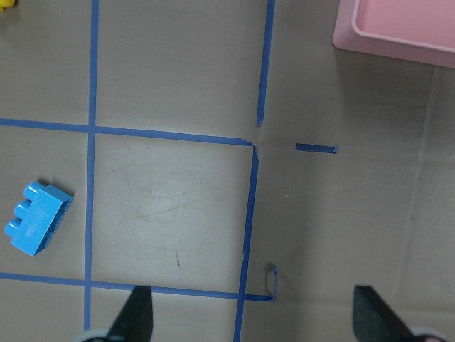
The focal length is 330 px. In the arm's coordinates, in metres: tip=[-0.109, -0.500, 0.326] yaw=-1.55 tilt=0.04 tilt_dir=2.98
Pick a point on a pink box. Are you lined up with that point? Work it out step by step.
Pink box: pixel (409, 30)
Going straight down, the gripper lands at: (239, 179)
Offset right in the picture ~ 0.234 m
Offset up in the picture ~ 0.207 m
Picture right, in the arm's axes = (cos(yaw), sin(yaw)) = (cos(-1.55), sin(-1.55)) = (0.021, -1.000)
Picture up, in the arm's axes = (-sin(yaw), cos(yaw)) = (1.000, 0.021)
Move = offset right * picture right + offset up * picture up = 0.234 * (0.021, -1.000) + 0.207 * (1.000, 0.021) = (0.212, -0.230) m
Target = tip + move = (-0.109, -0.500) + (0.212, -0.230) = (0.103, -0.730) m
Distance to move = sqrt(0.212**2 + (-0.230)**2) = 0.313 m
Lined up (within 0.02 m)? 0.313 >= 0.02, so no
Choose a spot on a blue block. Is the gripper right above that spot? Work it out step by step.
Blue block: pixel (40, 214)
Going straight down, the gripper lands at: (239, 179)
Offset right in the picture ~ -0.285 m
Offset up in the picture ~ -0.043 m
Picture right, in the arm's axes = (cos(yaw), sin(yaw)) = (cos(-1.55), sin(-1.55)) = (0.021, -1.000)
Picture up, in the arm's axes = (-sin(yaw), cos(yaw)) = (1.000, 0.021)
Move = offset right * picture right + offset up * picture up = -0.285 * (0.021, -1.000) + (-0.043) * (1.000, 0.021) = (-0.049, 0.284) m
Target = tip + move = (-0.109, -0.500) + (-0.049, 0.284) = (-0.158, -0.216) m
Distance to move = sqrt((-0.049)**2 + 0.284**2) = 0.288 m
Lined up (within 0.02 m)? 0.288 >= 0.02, so no
